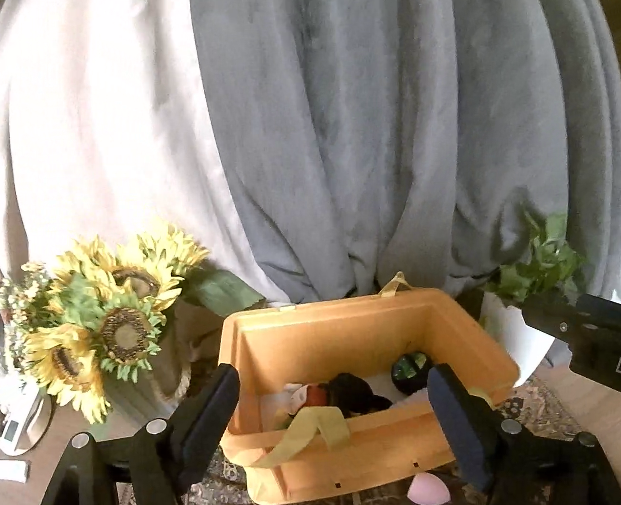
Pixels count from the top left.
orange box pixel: (471, 333)
